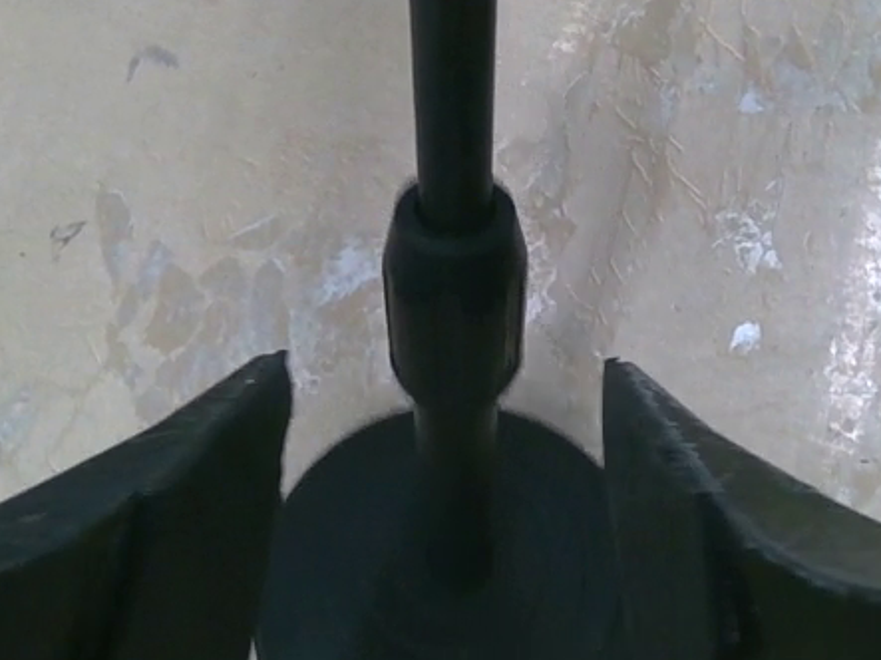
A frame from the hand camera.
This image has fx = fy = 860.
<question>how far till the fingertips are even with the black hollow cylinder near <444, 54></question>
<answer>0.009m.</answer>
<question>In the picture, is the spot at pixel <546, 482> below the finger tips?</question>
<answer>Yep.</answer>
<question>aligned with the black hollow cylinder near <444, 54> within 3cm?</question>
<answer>Nope.</answer>
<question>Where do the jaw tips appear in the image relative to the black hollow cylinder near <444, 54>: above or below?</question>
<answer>Below.</answer>
